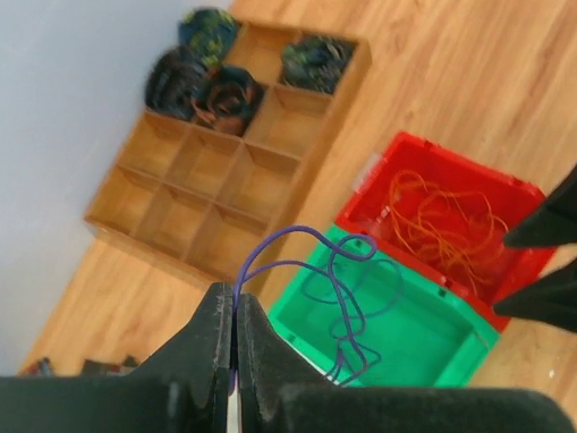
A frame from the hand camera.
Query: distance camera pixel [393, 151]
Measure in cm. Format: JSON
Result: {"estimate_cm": 51.1}
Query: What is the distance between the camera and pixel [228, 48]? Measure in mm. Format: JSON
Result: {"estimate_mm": 676}
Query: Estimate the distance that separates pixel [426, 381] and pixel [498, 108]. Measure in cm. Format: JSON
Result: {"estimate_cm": 31.4}
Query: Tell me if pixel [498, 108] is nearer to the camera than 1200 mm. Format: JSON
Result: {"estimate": true}
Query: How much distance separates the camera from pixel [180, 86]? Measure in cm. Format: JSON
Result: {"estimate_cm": 65.5}
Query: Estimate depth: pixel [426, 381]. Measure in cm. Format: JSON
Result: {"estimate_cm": 49.1}
